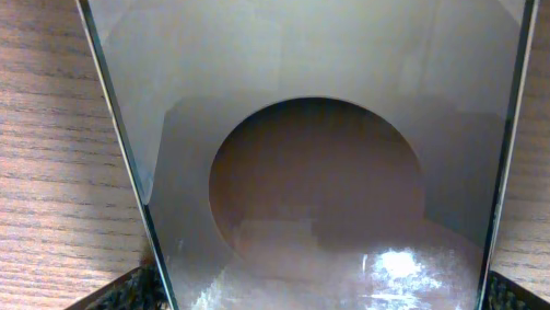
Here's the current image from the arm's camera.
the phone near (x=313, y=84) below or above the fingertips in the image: Above
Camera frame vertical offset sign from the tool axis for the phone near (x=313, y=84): Up
